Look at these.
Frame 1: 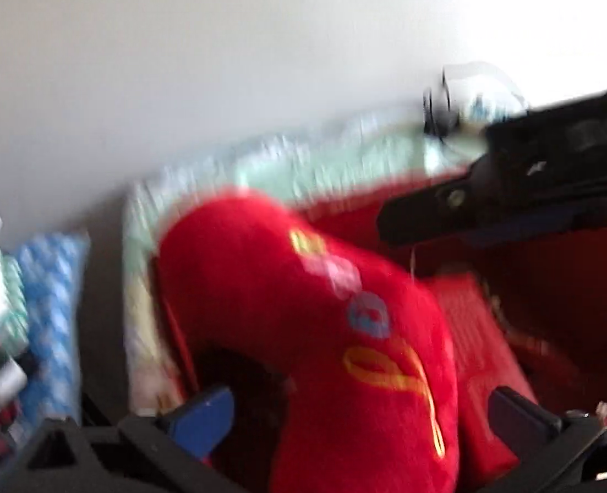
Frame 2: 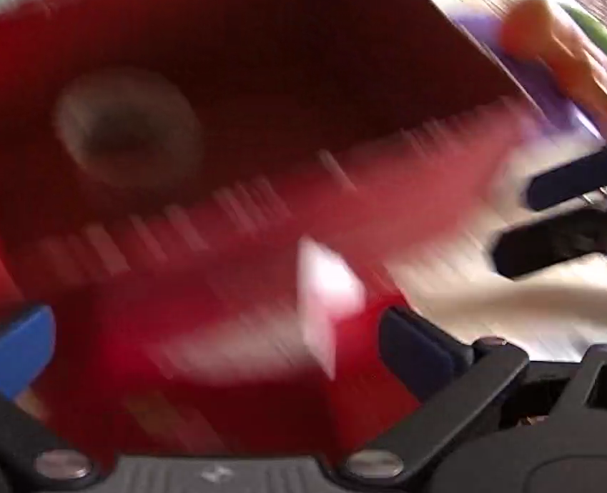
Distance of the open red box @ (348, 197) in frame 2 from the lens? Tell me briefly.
That's 0.241 m.
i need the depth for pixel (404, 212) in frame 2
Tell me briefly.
About 0.289 m from the camera.
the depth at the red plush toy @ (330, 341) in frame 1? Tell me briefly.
0.182 m from the camera.
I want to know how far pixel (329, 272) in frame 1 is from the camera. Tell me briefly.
Maybe 0.194 m.
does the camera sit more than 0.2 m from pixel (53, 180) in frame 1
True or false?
true
